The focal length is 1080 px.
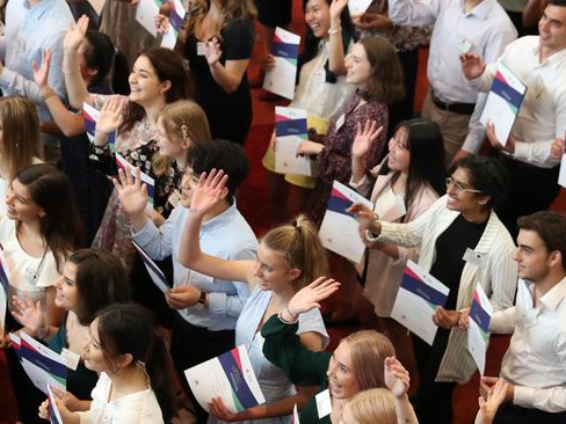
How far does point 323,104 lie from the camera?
230 inches

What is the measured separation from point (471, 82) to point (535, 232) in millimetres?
1818

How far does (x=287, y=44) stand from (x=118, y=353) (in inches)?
108

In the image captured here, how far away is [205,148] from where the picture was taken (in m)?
4.46

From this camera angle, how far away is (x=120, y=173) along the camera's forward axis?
15.1ft

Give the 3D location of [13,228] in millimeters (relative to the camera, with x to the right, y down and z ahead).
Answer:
(-1119, 70, 4512)

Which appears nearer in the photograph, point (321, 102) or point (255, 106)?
point (321, 102)

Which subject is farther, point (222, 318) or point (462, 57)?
point (462, 57)

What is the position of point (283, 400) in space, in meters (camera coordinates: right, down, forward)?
(0.00, 0.69, 3.99)

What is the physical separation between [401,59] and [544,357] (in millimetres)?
2896

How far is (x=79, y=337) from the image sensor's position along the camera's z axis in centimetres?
401

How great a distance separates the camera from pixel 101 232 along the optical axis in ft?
16.9

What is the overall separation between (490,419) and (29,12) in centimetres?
363

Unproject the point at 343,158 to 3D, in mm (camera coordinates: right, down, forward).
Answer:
(307, -272, 5465)

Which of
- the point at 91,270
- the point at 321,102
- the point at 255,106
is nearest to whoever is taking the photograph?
the point at 91,270

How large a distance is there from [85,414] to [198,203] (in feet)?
3.12

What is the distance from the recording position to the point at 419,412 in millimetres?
4699

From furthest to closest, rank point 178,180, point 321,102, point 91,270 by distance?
point 321,102 > point 178,180 > point 91,270

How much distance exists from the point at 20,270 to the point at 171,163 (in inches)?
35.8

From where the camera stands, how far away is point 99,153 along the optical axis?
5.20 metres

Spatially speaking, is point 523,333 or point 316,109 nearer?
point 523,333

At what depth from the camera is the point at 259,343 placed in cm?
393

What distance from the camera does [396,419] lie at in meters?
3.27
